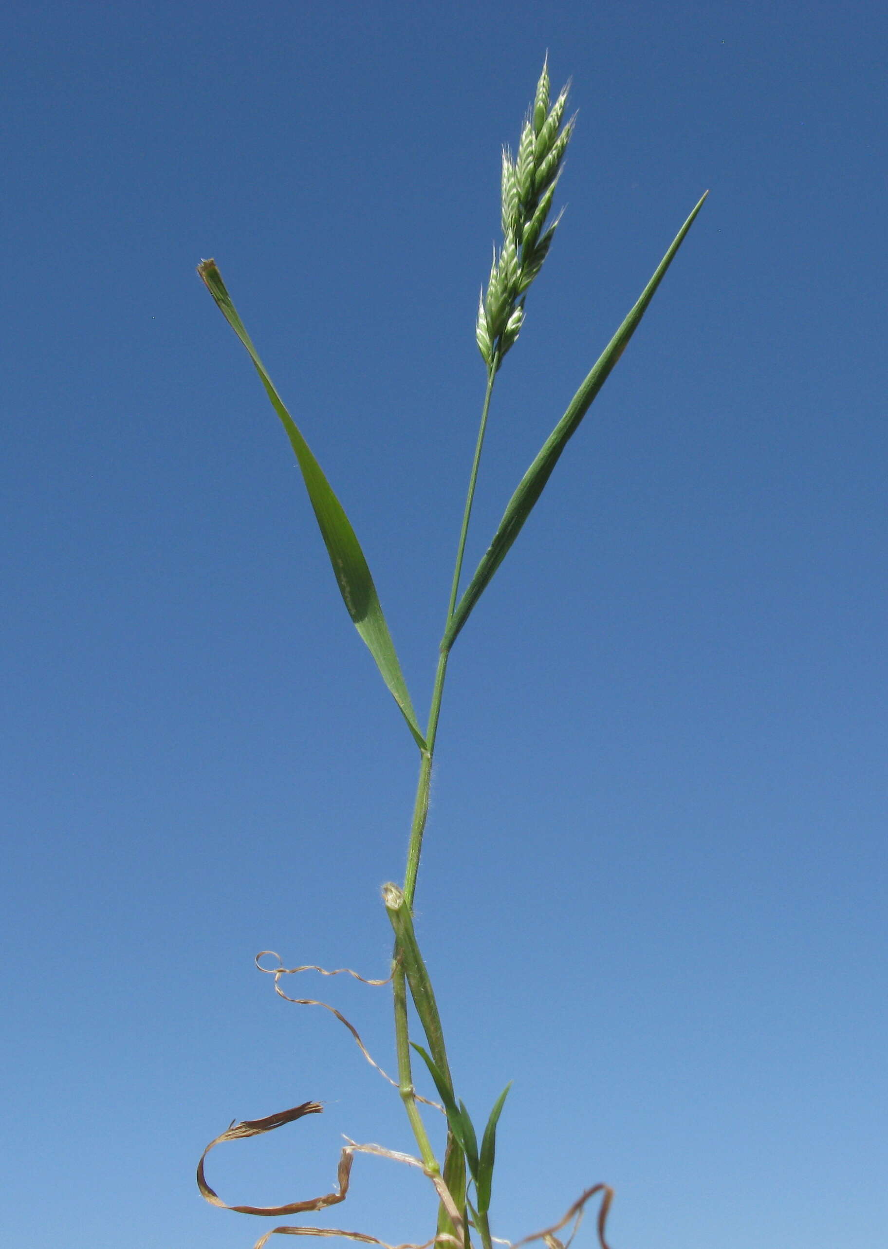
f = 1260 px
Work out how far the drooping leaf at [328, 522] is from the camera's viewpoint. 21.2 centimetres
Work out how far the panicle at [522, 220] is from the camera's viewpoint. 21.4 centimetres
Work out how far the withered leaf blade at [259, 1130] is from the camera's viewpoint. 20.1 centimetres
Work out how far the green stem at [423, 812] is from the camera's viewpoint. 18.4 centimetres
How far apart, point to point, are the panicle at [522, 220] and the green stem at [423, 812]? 10.1 centimetres
